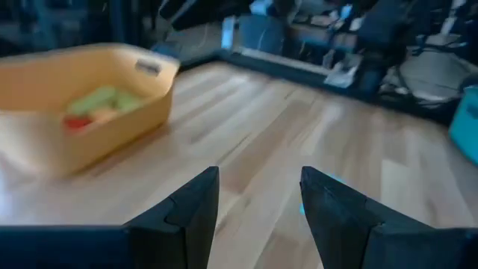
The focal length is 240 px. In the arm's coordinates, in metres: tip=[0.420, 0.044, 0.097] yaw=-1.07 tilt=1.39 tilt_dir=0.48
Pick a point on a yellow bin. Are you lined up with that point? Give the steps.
Yellow bin: pixel (45, 149)
Going straight down, the gripper lands: below the image
Offset right in the image ≈ -0.173 m
Offset up in the image ≈ 0.087 m
Image right, in the arm's axes = (cos(yaw), sin(yaw)) = (cos(-1.07), sin(-1.07)) = (0.480, -0.877)
Image up, in the arm's axes = (-sin(yaw), cos(yaw)) = (0.877, 0.480)
Move = offset right × image right + offset up × image up = -0.173 × (0.480, -0.877) + 0.087 × (0.877, 0.480) = (-0.007, 0.193) m
Goal = tip + move = (0.420, 0.044) + (-0.007, 0.193) = (0.413, 0.237) m
Distance to move = √((-0.007)² + 0.193²) = 0.193 m
Lined up (within 0.02 m)? 0.193 ≥ 0.02, so no
